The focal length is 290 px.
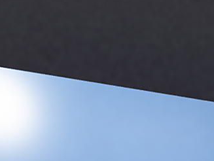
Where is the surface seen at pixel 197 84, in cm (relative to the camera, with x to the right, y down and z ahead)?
(28.3, 1.3, 87.2)

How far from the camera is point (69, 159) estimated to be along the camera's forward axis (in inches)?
16.56

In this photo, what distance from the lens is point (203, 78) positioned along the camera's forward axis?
2.759 feet

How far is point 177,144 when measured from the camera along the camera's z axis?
42.5 centimetres

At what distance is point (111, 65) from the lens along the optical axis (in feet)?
2.932

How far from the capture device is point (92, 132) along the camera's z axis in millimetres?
445

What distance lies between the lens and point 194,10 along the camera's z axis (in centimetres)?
66.0

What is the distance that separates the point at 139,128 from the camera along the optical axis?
44.5cm

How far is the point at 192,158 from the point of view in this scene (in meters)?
0.412

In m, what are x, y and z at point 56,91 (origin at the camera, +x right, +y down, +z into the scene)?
(-0.084, 0.019, 0.493)

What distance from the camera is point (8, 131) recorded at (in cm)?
45.2
